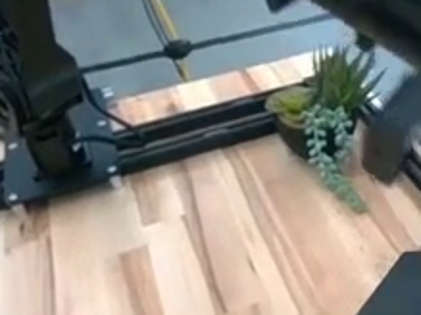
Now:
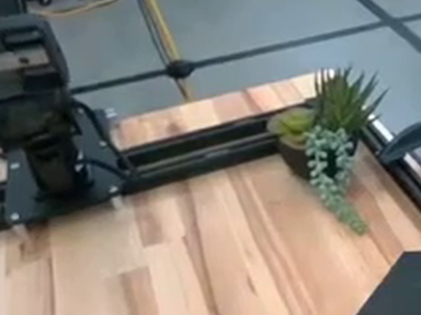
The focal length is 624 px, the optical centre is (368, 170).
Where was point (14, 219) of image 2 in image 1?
[12, 200]
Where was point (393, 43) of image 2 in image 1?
hidden
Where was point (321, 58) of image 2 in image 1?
[319, 38]
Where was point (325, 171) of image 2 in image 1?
[324, 150]
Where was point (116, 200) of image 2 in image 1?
[115, 180]
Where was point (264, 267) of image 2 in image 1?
[263, 246]
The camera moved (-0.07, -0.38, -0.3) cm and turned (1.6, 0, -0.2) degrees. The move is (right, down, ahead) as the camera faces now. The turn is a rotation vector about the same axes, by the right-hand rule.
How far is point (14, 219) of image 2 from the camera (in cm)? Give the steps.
In image 1: (12, 200)
Lens distortion: small
Without the rotation = (12, 200) rotated by (-1.6, 0, 0.2) degrees = (11, 216)
Disparity in x = 11 - 14 = -3 px, too small to triangulate
Depth by eye: about 68.3 cm
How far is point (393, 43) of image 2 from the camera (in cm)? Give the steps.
In image 1: hidden, so can't triangulate
Depth by eye: about 306.6 cm
